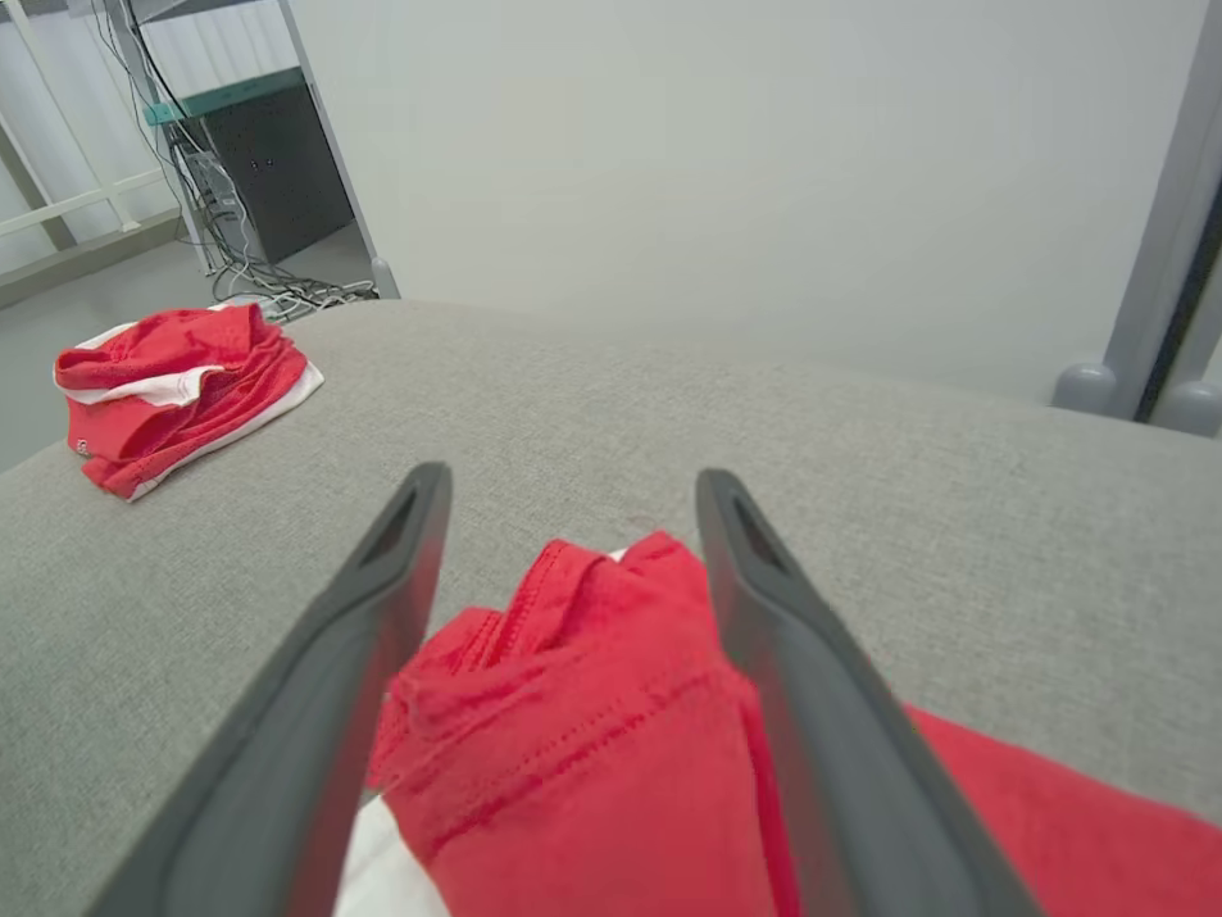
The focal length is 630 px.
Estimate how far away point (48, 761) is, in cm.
21.0
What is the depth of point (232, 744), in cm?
6.0
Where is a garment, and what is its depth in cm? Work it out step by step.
Position in the image: (181, 381)
Opposite edges: (68, 443), (274, 324)
Size in the image = sqrt((274 - 68)^2 + (443 - 324)^2) = 238 px
Physical size: about 14.7 cm
Depth = focal length * physical size / size in the image = 630 * 14.7 / 238 = 38.9 cm
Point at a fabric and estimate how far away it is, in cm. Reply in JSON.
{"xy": [1111, 586], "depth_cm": 18.8}
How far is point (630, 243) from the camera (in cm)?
70.5
